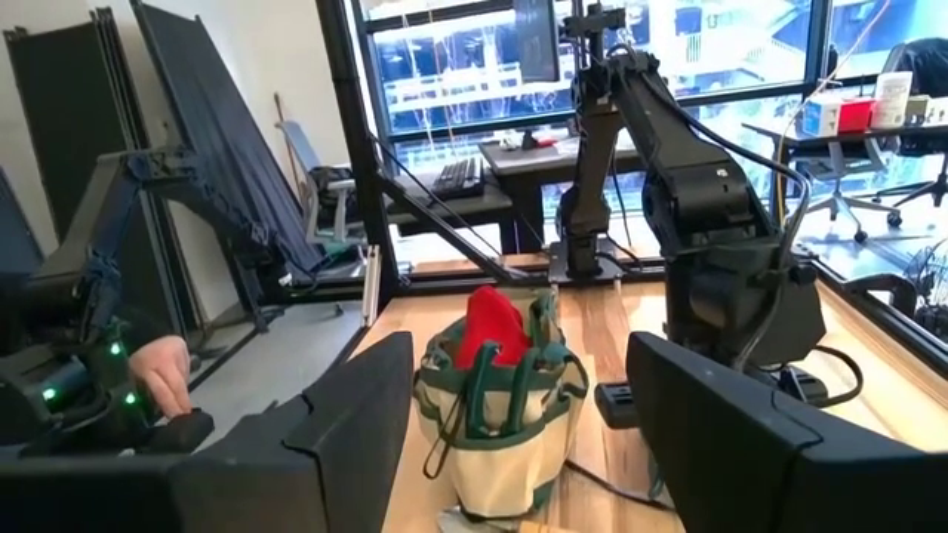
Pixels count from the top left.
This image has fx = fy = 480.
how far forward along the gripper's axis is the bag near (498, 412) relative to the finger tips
208mm
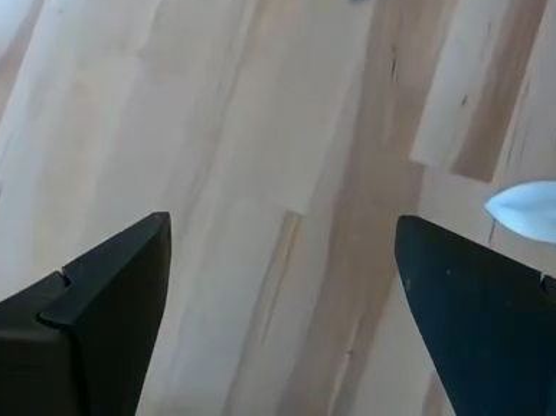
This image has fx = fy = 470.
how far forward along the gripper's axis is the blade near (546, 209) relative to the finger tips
120mm
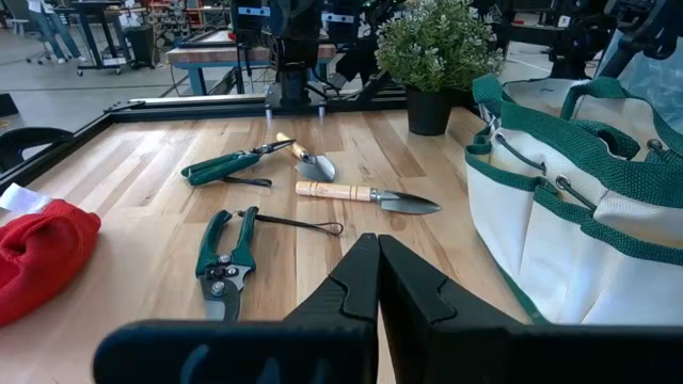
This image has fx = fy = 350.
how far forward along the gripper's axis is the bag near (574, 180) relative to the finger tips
99mm
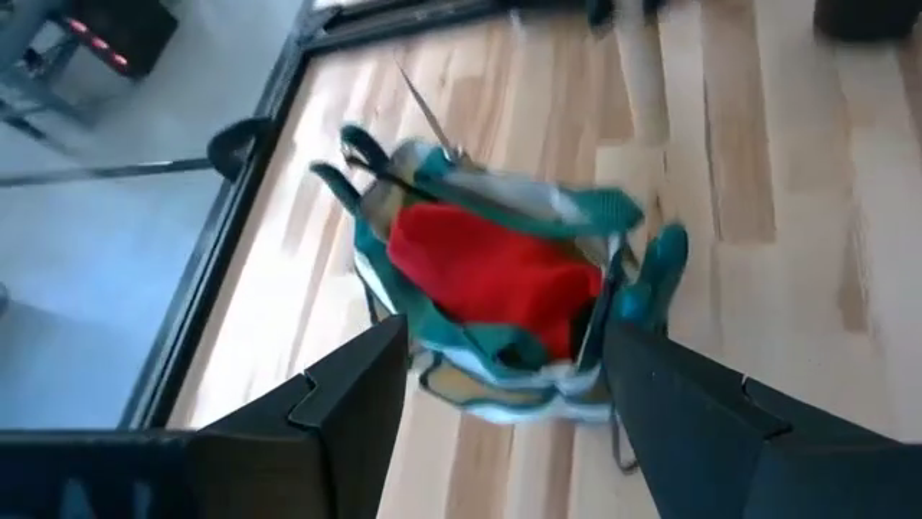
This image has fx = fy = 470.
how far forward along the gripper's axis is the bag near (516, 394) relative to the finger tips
100mm
